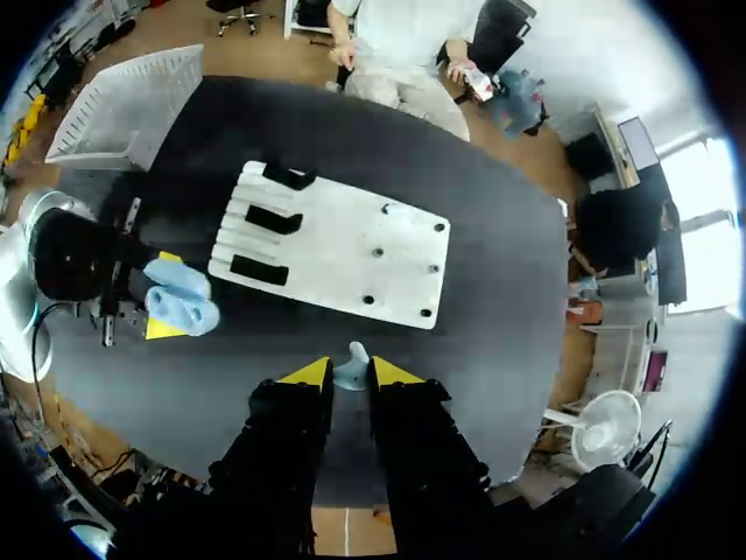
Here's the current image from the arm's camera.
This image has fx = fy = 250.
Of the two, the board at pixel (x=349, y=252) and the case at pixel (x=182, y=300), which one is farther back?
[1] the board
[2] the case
1
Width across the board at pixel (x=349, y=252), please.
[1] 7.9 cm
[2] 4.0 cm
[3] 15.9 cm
3
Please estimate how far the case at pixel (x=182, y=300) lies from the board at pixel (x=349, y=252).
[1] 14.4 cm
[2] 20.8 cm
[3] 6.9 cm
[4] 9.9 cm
2
